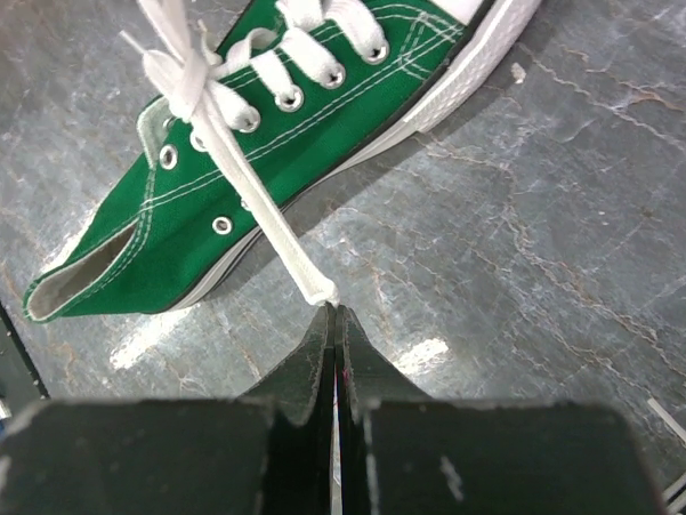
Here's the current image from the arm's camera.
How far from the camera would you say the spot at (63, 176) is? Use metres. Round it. 0.28 metres.
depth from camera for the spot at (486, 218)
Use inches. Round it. 7 inches.
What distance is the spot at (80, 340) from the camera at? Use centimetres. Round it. 29 centimetres.
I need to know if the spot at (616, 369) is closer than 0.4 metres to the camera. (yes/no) Yes.
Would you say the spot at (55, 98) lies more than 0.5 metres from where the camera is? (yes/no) No.
